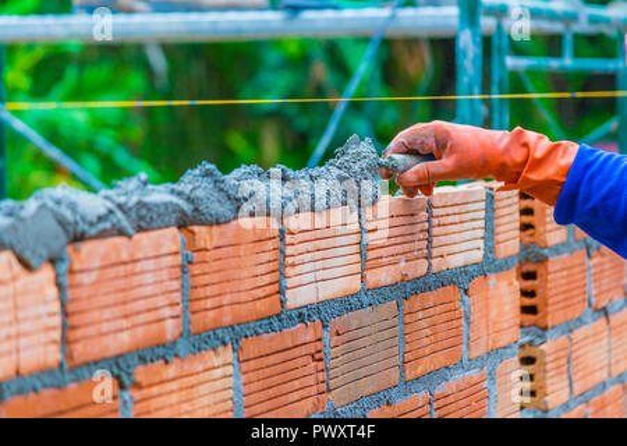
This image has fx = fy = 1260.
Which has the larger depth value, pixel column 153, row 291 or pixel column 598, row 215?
pixel column 598, row 215
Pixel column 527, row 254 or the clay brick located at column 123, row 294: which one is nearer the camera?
clay brick located at column 123, row 294
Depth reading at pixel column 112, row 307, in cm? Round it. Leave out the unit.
153
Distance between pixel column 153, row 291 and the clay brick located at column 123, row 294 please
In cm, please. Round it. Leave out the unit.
5
